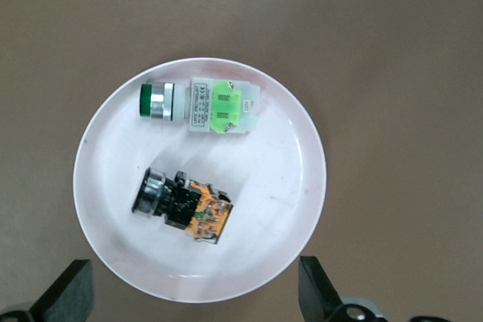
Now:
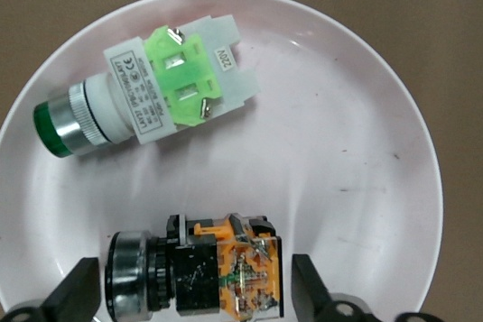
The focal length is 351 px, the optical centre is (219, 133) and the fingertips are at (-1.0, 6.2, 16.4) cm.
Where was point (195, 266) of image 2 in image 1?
[186, 200]
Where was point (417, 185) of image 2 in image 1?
[309, 210]
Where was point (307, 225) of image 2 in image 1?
[245, 207]
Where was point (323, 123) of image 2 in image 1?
[278, 158]
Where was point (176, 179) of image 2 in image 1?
[189, 153]
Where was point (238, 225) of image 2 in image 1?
[211, 191]
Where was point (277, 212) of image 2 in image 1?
[233, 193]
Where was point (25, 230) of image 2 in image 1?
[96, 144]
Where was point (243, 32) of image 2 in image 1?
[260, 95]
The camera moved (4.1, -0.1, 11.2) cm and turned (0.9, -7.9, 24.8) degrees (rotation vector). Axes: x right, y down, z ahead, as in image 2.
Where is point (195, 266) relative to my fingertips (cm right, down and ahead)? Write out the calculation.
Same point in image 1: (186, 200)
Lens distortion: small
Corrected for the turn = (186, 200) rotated by (-0.9, 7.9, -24.8) degrees = (265, 203)
Shift in x = 265 - 195 = 70 px
Pixels from centre = 265 - 219 = 46 px
Depth = (focal length · move right - pixels from centre · move ahead) / shift = (351 · 4.1 - 46 · 11.2) / 70 = (1439.1 - 515.2) / 70 = 923.9 / 70 = 13.2 cm
Right of the camera = (x - centre x) · depth / focal length = (195 - 219) · 13.2 / 351 = -0.9 cm
Down from the camera = (y - centre y) · depth / focal length = (266 - 133) · 13.2 / 351 = 5.0 cm
Offset = (right, down, depth) - fingertips = (-0.9, 5.0, 13.2) - (-1.0, 6.2, 16.4) = (0.1, -1.2, -3.2) cm
If I closed now, would that point be between the fingertips? maybe
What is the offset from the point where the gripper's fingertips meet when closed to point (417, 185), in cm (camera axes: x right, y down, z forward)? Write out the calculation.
Same point in image 1: (309, 210)
Lens distortion: small, but the parallax is too slight for a reliable depth
Depth by eye ≈ 15.0 cm
Right of the camera = (x - centre x) · depth / focal length = (417 - 219) · 15.0 / 351 = 8.5 cm
Down from the camera = (y - centre y) · depth / focal length = (185 - 133) · 15.0 / 351 = 2.2 cm
Offset = (right, down, depth) - fingertips = (8.5, 2.2, 15.0) - (-1.0, 6.2, 16.4) = (9.5, -4.0, -1.4) cm
If I closed now, would that point be between the fingertips? no
